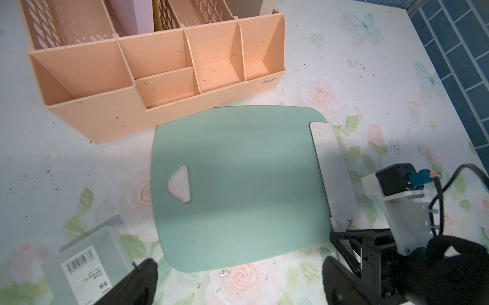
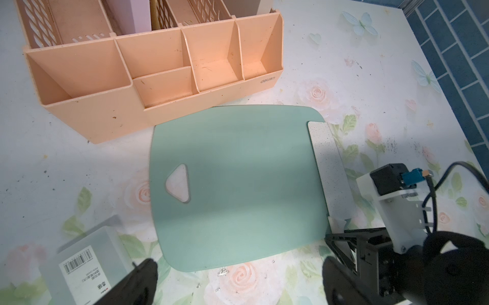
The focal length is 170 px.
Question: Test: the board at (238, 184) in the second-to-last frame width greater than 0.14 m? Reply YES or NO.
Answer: YES

